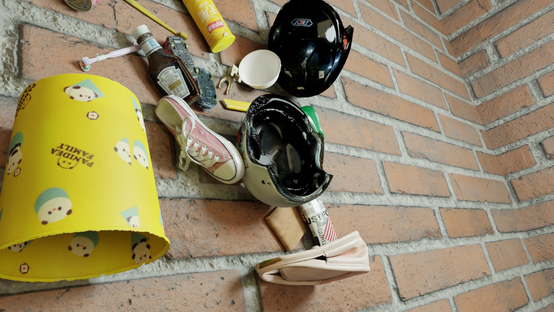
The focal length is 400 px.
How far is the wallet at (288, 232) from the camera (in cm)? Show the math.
Edge pixels: (274, 208), (298, 243)
True size ≈ 10.5 cm
Size in pixels = sqrt((298 - 274)^2 + (243 - 208)^2) = 42 px
Depth = focal length * true size / size in pixels = 400 * 10.5 / 42 = 100.0 cm
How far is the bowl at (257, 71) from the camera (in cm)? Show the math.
Edge pixels: (238, 68), (280, 68)
True size ≈ 11.8 cm
Size in pixels = 280 - 238 = 42 px
Depth = focal length * true size / size in pixels = 400 * 11.8 / 42 = 112.4 cm
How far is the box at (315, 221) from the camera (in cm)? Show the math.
Edge pixels: (308, 201), (327, 243)
True size ≈ 11.6 cm
Size in pixels = sqrt((327 - 308)^2 + (243 - 201)^2) = 46 px
Depth = focal length * true size / size in pixels = 400 * 11.6 / 46 = 100.9 cm
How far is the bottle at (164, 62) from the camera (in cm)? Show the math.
Edge pixels: (135, 28), (190, 104)
True size ≈ 20.7 cm
Size in pixels = sqrt((190 - 135)^2 + (104 - 28)^2) = 94 px
Depth = focal length * true size / size in pixels = 400 * 20.7 / 94 = 88.1 cm
